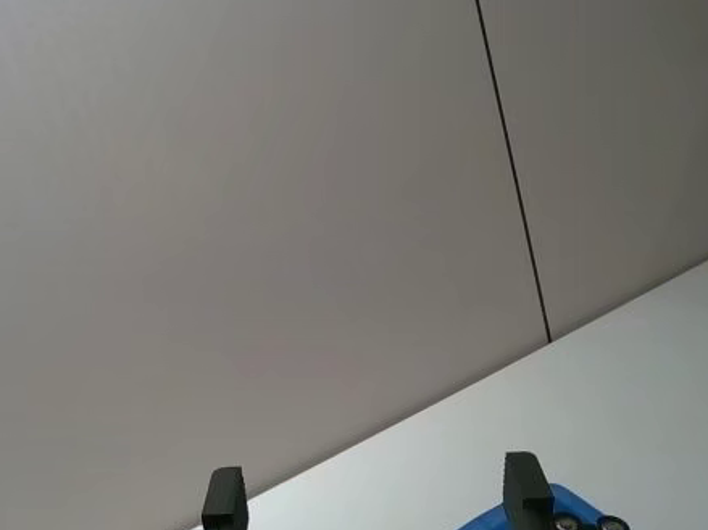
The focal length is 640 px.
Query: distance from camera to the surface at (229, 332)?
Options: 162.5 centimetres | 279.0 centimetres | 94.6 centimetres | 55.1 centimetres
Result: 55.1 centimetres
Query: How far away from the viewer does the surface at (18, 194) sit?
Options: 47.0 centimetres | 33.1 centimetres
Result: 47.0 centimetres
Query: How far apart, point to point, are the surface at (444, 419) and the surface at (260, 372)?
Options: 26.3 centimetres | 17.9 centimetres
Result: 17.9 centimetres
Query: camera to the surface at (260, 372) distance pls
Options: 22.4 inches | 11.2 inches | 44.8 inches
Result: 22.4 inches
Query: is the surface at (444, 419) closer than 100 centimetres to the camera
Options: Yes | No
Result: Yes
